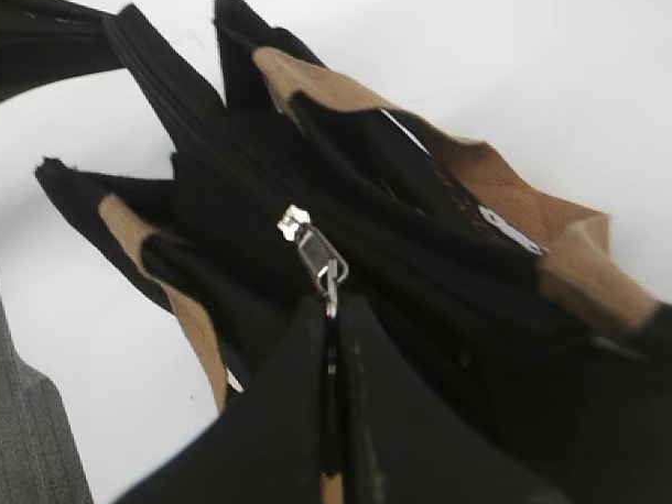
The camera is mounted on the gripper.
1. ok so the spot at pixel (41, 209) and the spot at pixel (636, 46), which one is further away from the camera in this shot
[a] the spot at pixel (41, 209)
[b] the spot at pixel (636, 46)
[a]
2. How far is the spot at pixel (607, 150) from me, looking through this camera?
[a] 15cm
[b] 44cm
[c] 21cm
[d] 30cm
[d]
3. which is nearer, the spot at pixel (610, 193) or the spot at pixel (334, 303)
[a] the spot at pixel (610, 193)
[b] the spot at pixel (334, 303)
[b]
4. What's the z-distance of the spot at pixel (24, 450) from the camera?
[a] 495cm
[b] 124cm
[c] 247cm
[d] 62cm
[b]
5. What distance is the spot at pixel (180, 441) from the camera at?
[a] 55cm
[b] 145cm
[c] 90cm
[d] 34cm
[d]
